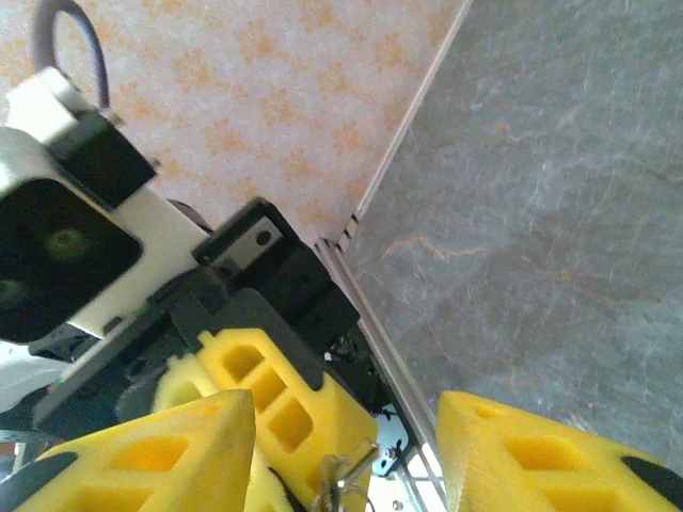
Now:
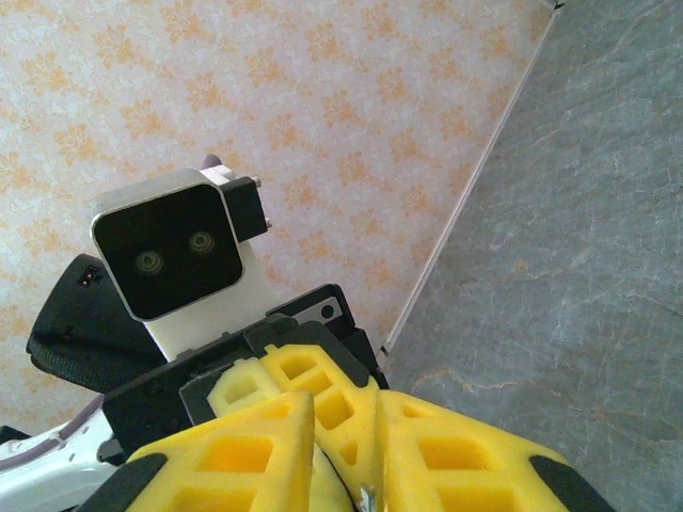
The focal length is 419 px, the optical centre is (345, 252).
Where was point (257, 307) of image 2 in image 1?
moved
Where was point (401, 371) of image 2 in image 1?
[372, 239]
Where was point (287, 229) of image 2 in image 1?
[245, 88]
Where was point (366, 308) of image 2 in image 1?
[336, 176]
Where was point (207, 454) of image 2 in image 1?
on the gripper
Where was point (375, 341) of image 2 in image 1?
[345, 211]
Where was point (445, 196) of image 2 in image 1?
[423, 48]
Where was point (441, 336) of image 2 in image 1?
[413, 203]
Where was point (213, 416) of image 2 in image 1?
moved
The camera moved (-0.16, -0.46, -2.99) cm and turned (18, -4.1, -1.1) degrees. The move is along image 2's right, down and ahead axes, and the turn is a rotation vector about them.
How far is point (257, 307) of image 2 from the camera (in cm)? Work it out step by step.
Same point in image 1: it moved, so can't triangulate
Estimated depth ≈ 17.2 cm
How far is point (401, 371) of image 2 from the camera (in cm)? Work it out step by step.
Same point in image 1: (372, 239)
Lens distortion: small
Corrected for the turn = (372, 239) rotated by (-18, 4.1, 1.1) degrees = (403, 375)
Shift in y = 375 - 371 = 4 px, too small to triangulate
Estimated depth ≈ 60.4 cm
